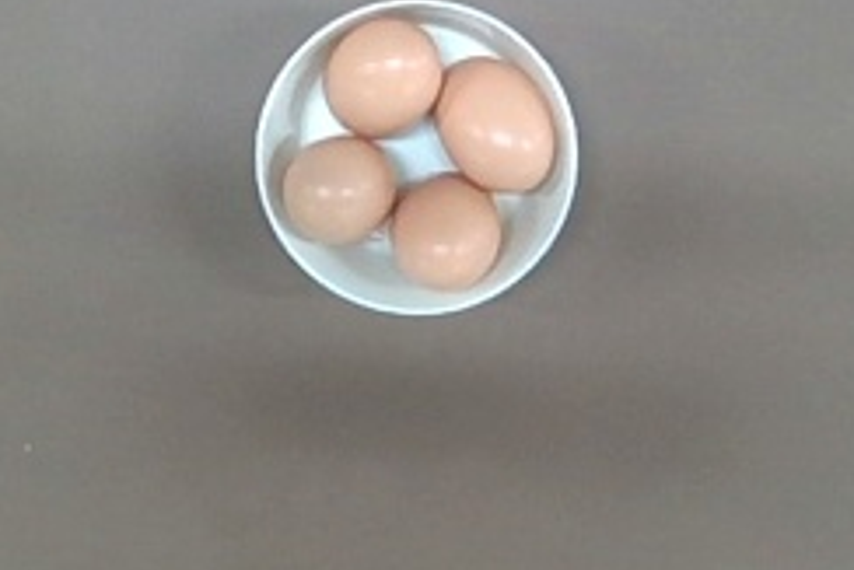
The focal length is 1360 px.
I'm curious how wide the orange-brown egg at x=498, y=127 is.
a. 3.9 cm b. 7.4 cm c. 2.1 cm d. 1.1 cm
a
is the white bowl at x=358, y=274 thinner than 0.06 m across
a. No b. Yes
a
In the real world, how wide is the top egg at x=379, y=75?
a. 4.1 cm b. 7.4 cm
a
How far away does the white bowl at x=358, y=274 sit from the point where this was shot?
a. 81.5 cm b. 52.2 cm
b
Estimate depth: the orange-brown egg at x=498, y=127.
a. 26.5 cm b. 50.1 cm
b
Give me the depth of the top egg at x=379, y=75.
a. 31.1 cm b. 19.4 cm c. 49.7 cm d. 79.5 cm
c
